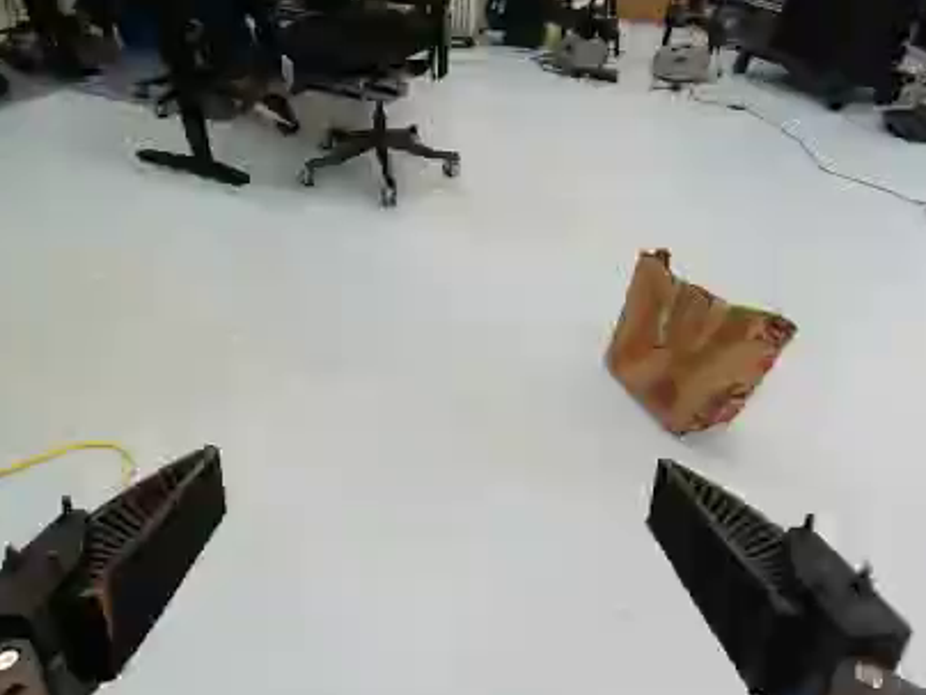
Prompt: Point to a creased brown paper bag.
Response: (691, 354)

